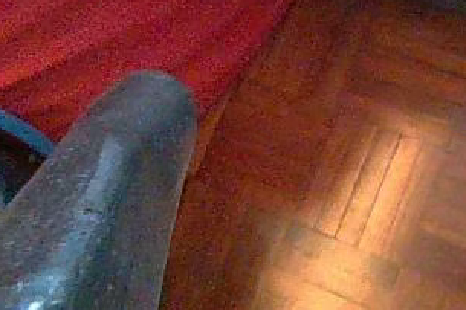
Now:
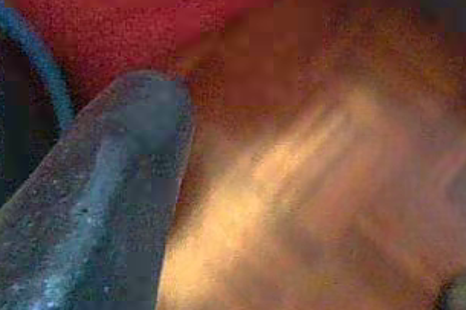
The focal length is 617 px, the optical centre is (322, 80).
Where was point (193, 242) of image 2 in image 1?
[269, 309]
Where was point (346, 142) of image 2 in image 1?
[384, 156]
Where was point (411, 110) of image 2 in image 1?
[437, 101]
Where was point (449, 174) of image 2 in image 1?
out of view
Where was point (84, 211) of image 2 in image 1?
on the gripper
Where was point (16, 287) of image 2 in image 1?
on the gripper
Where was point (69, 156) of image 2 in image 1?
on the gripper
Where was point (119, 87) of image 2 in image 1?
on the gripper
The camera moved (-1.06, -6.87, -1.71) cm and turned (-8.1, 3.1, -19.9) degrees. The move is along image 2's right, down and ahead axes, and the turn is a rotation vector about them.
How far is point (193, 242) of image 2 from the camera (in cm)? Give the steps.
Same point in image 1: (269, 309)
Lens distortion: small
With the camera's turn undone = (269, 309) rotated by (8.1, -3.1, 19.9) degrees = (180, 181)
Shift in y = 181 - 242 = -61 px
Pixels from centre = 181 - 80 = 101 px
Depth = (focal length × move down - pixels from centre × move ahead) / shift = (617 × (-6.87) - 101 × (-1.71)) / (-61) = (-4238.79 - (-172.71)) / (-61) = -4066.08 / (-61) = 66.7 cm
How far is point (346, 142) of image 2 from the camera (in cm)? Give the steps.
Same point in image 1: (384, 156)
Lens distortion: small
With the camera's turn undone = (384, 156) rotated by (8.1, -3.1, 19.9) degrees = (336, 81)
Shift in y = 81 - 142 = -61 px
Pixels from centre = 81 - 80 = 1 px
Depth = (focal length × move down - pixels from centre × move ahead) / shift = (617 × (-6.87) - 1 × (-1.71)) / (-61) = (-4238.79 - (-1.71)) / (-61) = -4237.08 / (-61) = 69.5 cm
